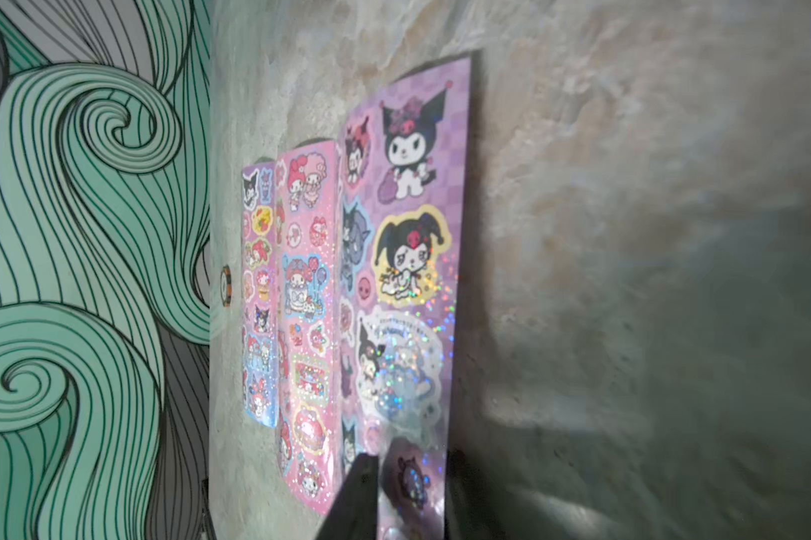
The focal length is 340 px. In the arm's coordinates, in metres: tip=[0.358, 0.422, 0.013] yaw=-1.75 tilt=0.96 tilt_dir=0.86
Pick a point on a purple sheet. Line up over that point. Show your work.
Purple sheet: at (407, 249)
Where the gripper would land: (404, 468)
Offset right in the image ≈ 0.005 m
Offset up in the image ≈ 0.058 m
Image right, in the arm's axes = (cos(yaw), sin(yaw)) = (cos(-1.75), sin(-1.75)) = (-0.178, -0.984)
Image up, in the arm's axes = (-sin(yaw), cos(yaw)) = (0.984, -0.178)
Move = offset right * image right + offset up * image up = 0.005 * (-0.178, -0.984) + 0.058 * (0.984, -0.178) = (0.056, -0.015) m
Goal = tip + move = (0.358, 0.422) + (0.056, -0.015) = (0.414, 0.407) m
Length of the move = sqrt(0.056^2 + (-0.015)^2) = 0.058 m
Lined up to begin with (within 0.02 m)? 0.058 >= 0.02, so no
